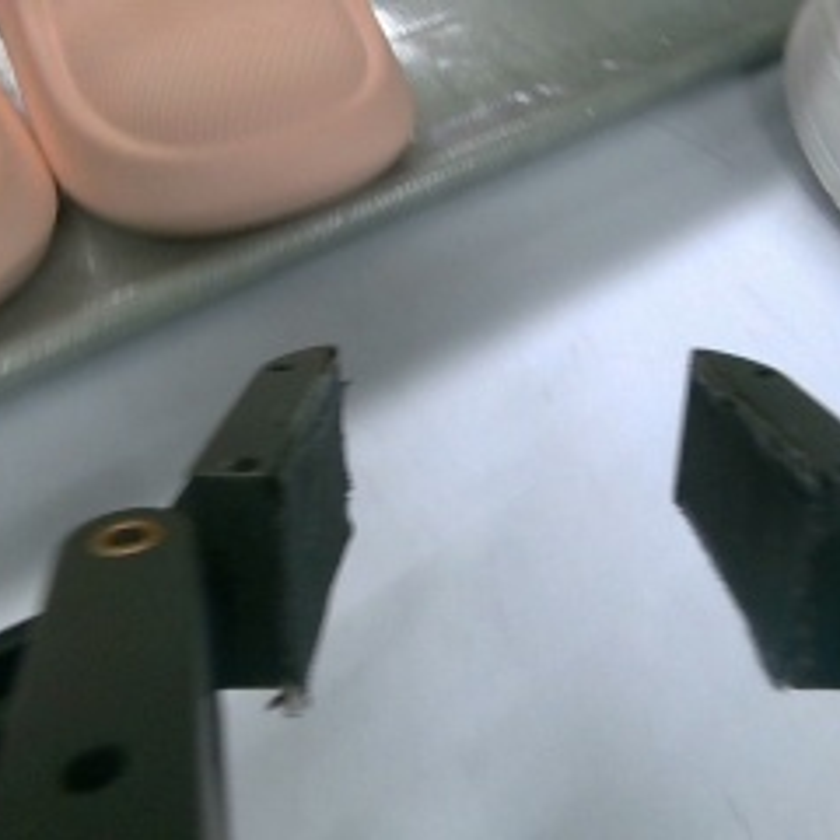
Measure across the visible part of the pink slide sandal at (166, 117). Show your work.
True size ≈ 8.6 cm
Endpoints: (29, 117), (411, 117)
Apparent size = 411 - 29 = 382 px
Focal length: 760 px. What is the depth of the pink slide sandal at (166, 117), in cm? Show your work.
Distance = focal length * true size / apparent size = 760 * 8.6 / 382 = 17.1 cm
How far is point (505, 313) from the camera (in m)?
0.182
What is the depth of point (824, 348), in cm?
18.3
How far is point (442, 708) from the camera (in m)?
0.135
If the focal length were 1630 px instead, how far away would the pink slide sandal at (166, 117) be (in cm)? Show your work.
Distance = focal length * true size / apparent size = 1630 * 8.6 / 382 = 36.7 cm
